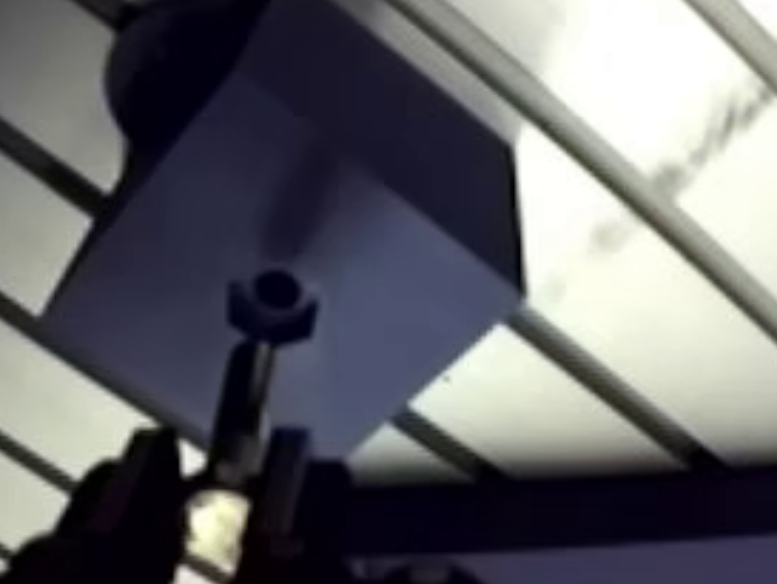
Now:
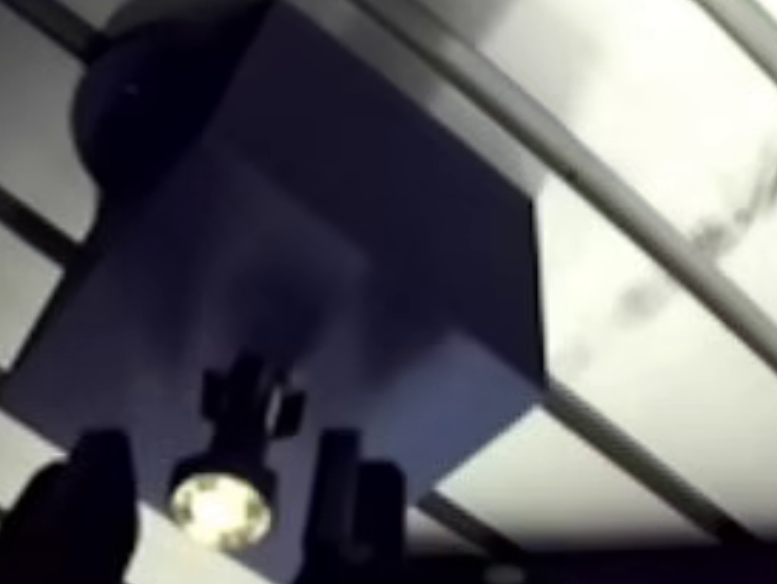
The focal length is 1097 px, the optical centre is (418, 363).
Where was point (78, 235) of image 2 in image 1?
[107, 187]
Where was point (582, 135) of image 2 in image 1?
[552, 87]
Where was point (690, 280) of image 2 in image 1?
[651, 216]
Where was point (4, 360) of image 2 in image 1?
[38, 307]
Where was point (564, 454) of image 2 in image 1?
[545, 383]
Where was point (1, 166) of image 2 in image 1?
[38, 126]
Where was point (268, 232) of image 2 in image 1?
[286, 154]
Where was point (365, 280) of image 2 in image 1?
[368, 195]
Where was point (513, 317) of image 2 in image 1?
[494, 234]
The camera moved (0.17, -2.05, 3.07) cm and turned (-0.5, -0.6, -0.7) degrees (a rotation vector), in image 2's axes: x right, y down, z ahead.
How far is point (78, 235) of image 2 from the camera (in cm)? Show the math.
Match in image 1: (107, 187)
Lens distortion: too large to triangulate
Depth by eye: about 25.7 cm
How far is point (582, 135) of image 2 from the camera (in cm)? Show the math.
Match in image 1: (552, 87)
Lens distortion: too large to triangulate
Depth by eye: about 23.3 cm
